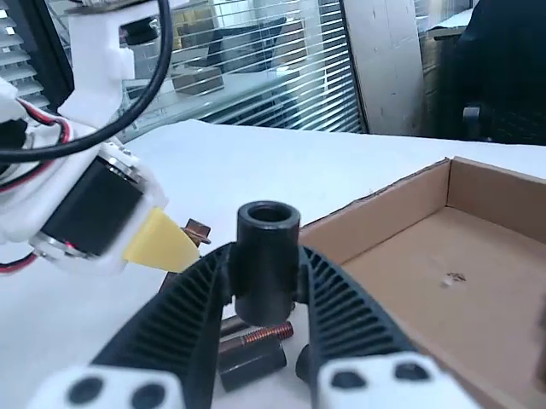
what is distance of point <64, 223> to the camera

about 129 millimeters

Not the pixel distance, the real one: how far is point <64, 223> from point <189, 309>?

about 62 millimeters

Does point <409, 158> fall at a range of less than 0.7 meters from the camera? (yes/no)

yes

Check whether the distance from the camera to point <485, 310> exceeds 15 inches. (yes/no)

no

